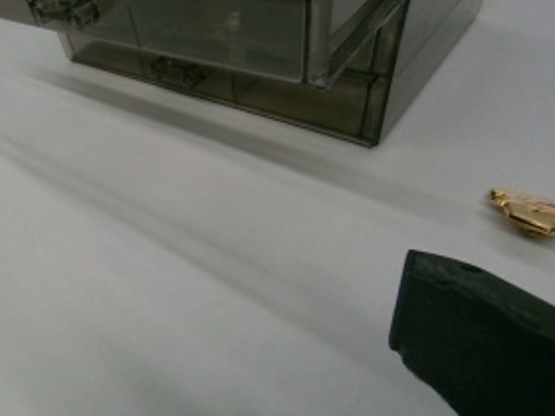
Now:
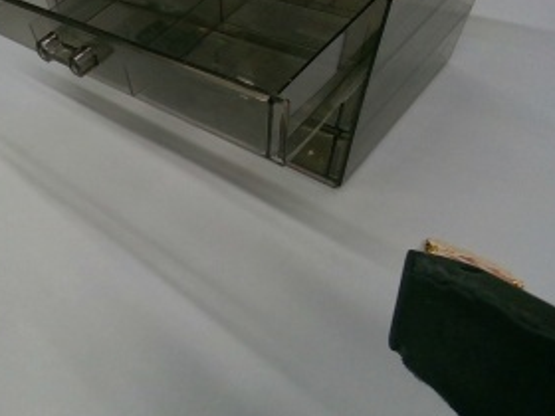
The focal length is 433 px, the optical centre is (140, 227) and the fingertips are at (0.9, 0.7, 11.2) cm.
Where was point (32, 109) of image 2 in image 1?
[33, 106]
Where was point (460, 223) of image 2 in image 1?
[526, 170]
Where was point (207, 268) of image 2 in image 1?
[233, 242]
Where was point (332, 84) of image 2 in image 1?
[366, 9]
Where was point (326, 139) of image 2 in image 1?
[355, 97]
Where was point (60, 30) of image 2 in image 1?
out of view
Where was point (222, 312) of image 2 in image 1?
[256, 287]
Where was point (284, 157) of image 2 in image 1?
[325, 79]
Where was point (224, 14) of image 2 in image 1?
out of view
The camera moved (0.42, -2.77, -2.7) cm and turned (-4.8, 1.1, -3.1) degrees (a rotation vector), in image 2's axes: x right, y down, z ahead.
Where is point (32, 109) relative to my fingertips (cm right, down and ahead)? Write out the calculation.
In image 1: (33, 106)
Lens distortion: small
Without the rotation = (33, 106) rotated by (4.8, -1.1, 3.1) degrees = (29, 59)
Shift in y = 59 − 109 = -50 px
Pixels from centre = 59 − 227 = -168 px
Depth = (focal length × move down − pixels from centre × move ahead) / shift = (433 × (-2.77) − (-168) × (-2.7)) / (-50) = (-1199.41 − 453.6) / (-50) = -1653.01 / (-50) = 33.1 cm
Right of the camera = (x − centre x) × depth / focal length = (32 − 140) × 33.1 / 433 = -8.3 cm
Down from the camera = (y − centre y) × depth / focal length = (109 − 227) × 33.1 / 433 = -9.0 cm
Offset = (right, down, depth) − fingertips = (-8.3, -9.0, 33.1) − (0.9, 0.7, 11.2) = (-9.2, -9.7, 21.9) cm
If I closed now, would that point be between the fingertips? no
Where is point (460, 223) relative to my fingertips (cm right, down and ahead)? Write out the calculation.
In image 1: (526, 170)
Lens distortion: small
Without the rotation = (526, 170) rotated by (4.8, -1.1, 3.1) degrees = (519, 155)
Shift in y = 155 − 223 = -68 px
Pixels from centre = 155 − 227 = -72 px
Depth = (focal length × move down − pixels from centre × move ahead) / shift = (433 × (-2.77) − (-72) × (-2.7)) / (-68) = (-1199.41 − 194.4) / (-68) = -1393.81 / (-68) = 20.5 cm
Right of the camera ≈ 15.4 cm
Down from the camera ≈ -0.2 cm
Offset = (right, down, depth) − fingertips = (15.4, -0.2, 20.5) − (0.9, 0.7, 11.2) = (14.5, -0.9, 9.3) cm
If I closed now, would that point be between the fingertips? no
